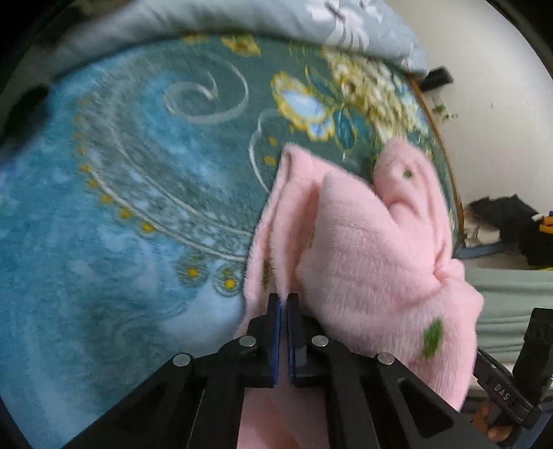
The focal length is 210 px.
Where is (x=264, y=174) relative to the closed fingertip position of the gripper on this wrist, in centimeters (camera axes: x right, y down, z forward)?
(-0.9, -7.6, 0.0)

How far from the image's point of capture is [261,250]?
0.409 ft

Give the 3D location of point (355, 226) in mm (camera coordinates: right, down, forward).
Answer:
(39, -7, 102)

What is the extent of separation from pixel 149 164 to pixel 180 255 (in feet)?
0.17

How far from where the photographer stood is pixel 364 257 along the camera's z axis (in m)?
0.10

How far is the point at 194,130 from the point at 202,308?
103mm

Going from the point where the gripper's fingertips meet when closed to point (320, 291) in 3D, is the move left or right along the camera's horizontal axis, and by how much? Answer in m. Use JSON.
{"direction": "right", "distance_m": 0.021}

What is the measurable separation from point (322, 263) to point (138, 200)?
0.10 m

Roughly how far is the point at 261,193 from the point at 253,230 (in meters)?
0.02

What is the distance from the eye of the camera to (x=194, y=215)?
107 mm

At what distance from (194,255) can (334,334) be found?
81 mm

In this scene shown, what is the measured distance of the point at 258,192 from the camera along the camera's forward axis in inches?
5.04

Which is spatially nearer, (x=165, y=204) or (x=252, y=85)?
(x=165, y=204)

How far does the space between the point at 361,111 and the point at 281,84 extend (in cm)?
11.4

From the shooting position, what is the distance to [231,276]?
117 mm

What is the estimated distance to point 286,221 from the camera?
0.424 ft

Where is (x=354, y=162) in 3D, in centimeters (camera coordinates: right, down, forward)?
(7.1, -7.3, 18.3)

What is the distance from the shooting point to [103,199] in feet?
0.26

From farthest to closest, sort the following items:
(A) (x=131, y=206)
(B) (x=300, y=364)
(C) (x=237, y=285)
1. (C) (x=237, y=285)
2. (A) (x=131, y=206)
3. (B) (x=300, y=364)

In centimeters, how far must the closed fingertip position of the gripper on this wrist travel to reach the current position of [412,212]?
11.9

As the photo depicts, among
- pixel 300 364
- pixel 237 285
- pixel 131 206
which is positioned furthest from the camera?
pixel 237 285

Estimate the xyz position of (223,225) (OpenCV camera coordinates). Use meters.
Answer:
(-0.031, -0.008, 0.116)

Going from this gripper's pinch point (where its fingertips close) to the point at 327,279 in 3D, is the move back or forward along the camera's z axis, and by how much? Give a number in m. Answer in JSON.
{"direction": "back", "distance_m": 0.029}

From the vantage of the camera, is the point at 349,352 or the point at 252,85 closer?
the point at 349,352

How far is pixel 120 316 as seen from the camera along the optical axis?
82mm

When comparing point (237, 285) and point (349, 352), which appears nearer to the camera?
point (349, 352)

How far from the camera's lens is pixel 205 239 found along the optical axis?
0.11 meters
